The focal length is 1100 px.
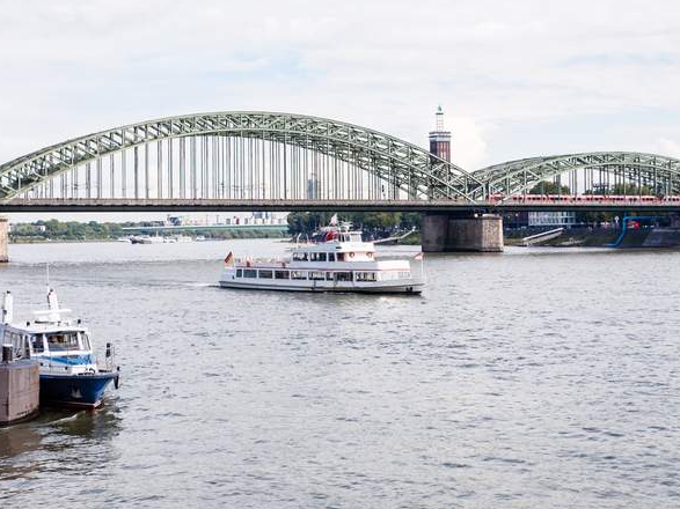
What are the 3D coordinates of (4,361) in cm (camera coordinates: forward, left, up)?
(3759, 1144, -365)

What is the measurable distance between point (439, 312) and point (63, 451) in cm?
4470

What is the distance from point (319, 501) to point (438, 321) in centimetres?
4208

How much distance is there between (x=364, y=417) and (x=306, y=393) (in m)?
4.77

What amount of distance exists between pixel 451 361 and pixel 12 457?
24263mm

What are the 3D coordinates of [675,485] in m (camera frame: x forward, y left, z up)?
(30.46, -9.30, -6.40)

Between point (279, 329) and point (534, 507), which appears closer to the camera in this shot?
point (534, 507)

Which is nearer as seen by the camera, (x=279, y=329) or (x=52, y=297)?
(x=52, y=297)

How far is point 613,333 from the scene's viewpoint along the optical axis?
62739mm

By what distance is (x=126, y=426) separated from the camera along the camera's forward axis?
37.5 metres

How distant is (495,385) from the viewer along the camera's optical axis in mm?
45126

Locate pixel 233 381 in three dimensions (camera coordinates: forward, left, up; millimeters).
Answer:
(46553, 4499, -5357)

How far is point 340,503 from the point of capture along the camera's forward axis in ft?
95.2

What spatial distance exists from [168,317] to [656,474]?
46.5 m

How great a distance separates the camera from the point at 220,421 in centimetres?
3846

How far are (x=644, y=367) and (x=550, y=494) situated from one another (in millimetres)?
21494

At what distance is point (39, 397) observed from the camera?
39.2 metres

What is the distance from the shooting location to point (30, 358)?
132 ft

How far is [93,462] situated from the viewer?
3291 cm

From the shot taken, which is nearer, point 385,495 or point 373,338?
point 385,495

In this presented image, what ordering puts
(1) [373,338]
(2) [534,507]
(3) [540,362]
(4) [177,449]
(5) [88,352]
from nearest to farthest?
1. (2) [534,507]
2. (4) [177,449]
3. (5) [88,352]
4. (3) [540,362]
5. (1) [373,338]

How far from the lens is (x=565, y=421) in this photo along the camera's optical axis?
38213 millimetres

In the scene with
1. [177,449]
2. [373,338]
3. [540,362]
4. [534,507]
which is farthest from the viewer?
[373,338]
